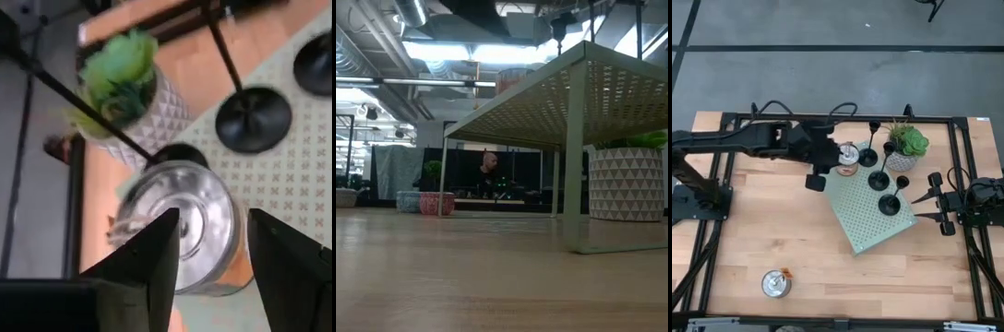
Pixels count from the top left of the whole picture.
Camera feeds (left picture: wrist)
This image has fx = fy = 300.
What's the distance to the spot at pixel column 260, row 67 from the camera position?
28.6 centimeters
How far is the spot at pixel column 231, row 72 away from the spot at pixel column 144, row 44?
17.4 centimeters
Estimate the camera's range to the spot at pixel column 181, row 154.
27.3 centimeters
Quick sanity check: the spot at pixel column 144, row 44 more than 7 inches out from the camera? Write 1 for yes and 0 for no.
1
